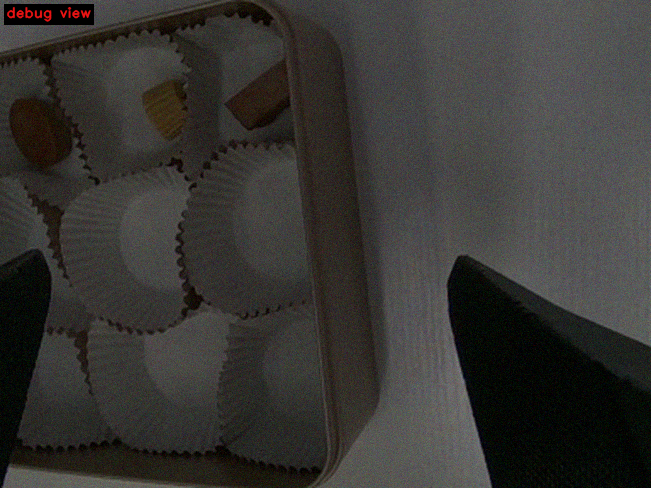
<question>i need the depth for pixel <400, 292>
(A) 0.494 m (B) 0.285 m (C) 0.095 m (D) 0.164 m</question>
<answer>B</answer>
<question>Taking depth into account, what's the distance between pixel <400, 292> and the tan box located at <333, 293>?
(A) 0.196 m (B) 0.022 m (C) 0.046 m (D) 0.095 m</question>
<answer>C</answer>
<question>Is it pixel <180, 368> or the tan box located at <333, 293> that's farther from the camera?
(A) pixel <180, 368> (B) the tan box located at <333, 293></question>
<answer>A</answer>
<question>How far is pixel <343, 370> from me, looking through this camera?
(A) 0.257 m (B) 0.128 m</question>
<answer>A</answer>
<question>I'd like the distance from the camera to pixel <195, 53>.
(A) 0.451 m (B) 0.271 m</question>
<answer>B</answer>
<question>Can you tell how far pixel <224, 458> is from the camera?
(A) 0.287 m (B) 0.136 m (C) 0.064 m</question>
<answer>A</answer>
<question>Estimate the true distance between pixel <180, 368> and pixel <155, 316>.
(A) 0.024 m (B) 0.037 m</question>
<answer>B</answer>
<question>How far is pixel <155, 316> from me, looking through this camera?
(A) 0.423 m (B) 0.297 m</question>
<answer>B</answer>
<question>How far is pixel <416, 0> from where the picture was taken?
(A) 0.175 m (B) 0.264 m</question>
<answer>B</answer>
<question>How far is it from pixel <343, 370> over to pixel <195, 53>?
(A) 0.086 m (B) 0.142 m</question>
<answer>B</answer>
